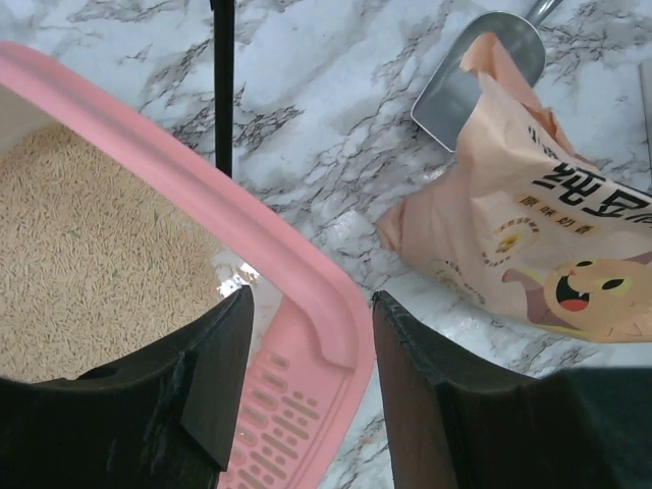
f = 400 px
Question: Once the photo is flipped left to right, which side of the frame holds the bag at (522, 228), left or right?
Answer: left

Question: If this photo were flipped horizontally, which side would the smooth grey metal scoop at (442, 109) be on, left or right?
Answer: left

